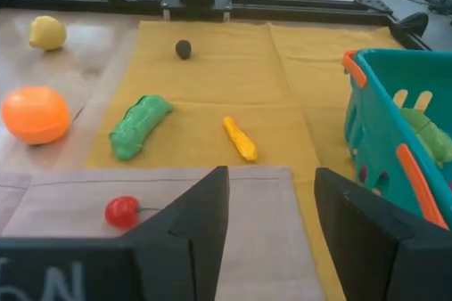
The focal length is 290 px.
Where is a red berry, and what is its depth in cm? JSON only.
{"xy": [121, 210], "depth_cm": 21.7}
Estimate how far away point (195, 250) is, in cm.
6.6
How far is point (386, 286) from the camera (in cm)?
6.4
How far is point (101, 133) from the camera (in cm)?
29.5
